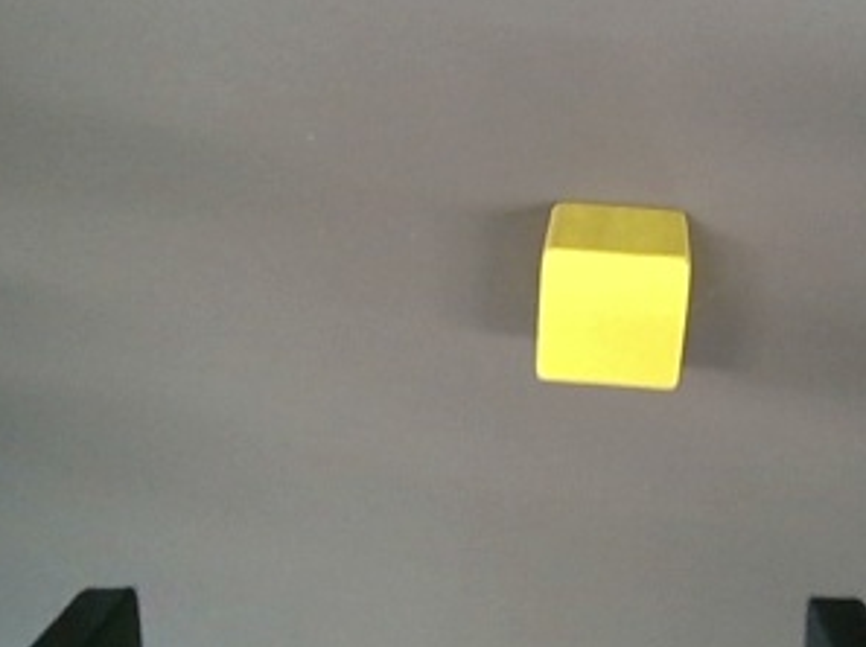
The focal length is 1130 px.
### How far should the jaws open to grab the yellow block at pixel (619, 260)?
about 4.9 cm

